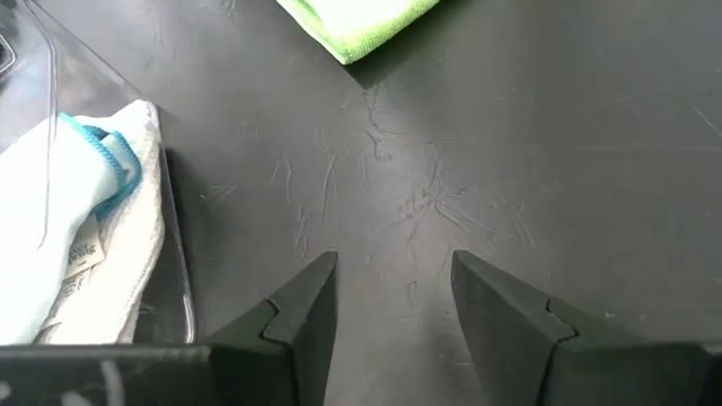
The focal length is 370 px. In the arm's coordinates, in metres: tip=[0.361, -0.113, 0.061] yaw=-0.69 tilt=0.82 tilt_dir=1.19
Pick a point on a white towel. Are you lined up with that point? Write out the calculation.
White towel: at (91, 281)
Going straight down, the gripper lands at: (430, 303)
Gap right in the picture ≈ -0.184 m
Gap up in the picture ≈ 0.018 m
Picture right, in the arm's axes = (cos(yaw), sin(yaw)) = (cos(-0.69), sin(-0.69)) = (0.771, -0.637)
Picture up, in the arm's axes = (-sin(yaw), cos(yaw)) = (0.637, 0.771)
Move = gap right · picture right + gap up · picture up = -0.184 · (0.771, -0.637) + 0.018 · (0.637, 0.771) = (-0.130, 0.131) m
Target = tip + move = (0.361, -0.113) + (-0.130, 0.131) = (0.231, 0.018) m
Length of the move = √((-0.130)² + 0.131²) = 0.185 m
Lined up (within 0.02 m)? 0.185 ≥ 0.02, so no
